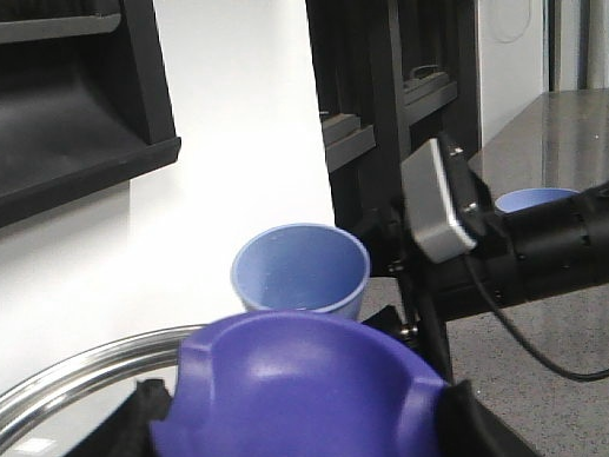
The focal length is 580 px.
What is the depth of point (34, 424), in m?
0.278
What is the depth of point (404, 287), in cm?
36.3
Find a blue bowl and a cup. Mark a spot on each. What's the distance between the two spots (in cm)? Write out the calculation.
Blue bowl: pixel (297, 432), depth ≈ 11.7 cm
Cup: pixel (297, 265), depth ≈ 40.1 cm
Difference in the image plane ≈ 3.1 cm
Depth difference = 40.1 - 11.7 = 28.4 cm
Distance = √(difference in the image plane² + depth difference²) = √(3.1² + 28.4²) = 28.6 cm
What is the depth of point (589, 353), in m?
0.691
